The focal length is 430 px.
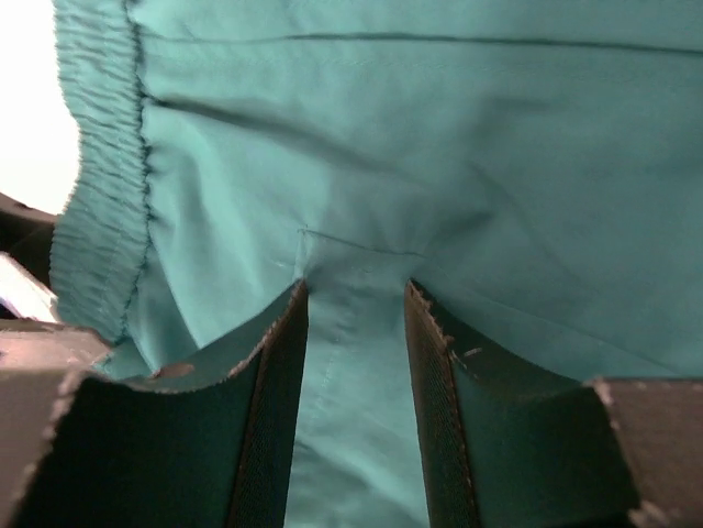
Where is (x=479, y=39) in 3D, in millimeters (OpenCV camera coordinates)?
(39, -59, 108)

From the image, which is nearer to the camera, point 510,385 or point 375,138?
point 510,385

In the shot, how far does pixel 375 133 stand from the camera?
0.126 meters

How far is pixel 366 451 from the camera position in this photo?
168 millimetres

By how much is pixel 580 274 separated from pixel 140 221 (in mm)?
179

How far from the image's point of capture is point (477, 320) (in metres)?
0.126

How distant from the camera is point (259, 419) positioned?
8.3 cm

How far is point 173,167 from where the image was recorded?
0.602 feet

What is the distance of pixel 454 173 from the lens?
0.381 feet

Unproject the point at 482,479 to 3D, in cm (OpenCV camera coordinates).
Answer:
(2.3, 3.2, 6.3)

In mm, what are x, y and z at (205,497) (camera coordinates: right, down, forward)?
(-18, 33, 60)

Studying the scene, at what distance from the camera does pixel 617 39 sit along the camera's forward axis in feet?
0.301

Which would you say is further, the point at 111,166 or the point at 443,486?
the point at 111,166

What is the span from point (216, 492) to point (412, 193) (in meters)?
0.092

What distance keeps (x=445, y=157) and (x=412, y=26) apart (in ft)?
0.124

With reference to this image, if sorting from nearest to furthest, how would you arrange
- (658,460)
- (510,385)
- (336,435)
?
(658,460) < (510,385) < (336,435)

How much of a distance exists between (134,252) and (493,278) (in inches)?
6.40

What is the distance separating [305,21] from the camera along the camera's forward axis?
134mm

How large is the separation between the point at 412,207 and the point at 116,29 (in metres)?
0.140

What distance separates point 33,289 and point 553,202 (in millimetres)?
273

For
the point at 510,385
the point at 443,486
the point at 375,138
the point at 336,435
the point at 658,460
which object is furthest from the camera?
the point at 336,435

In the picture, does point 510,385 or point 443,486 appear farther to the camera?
point 443,486

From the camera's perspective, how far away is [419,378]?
0.117 metres
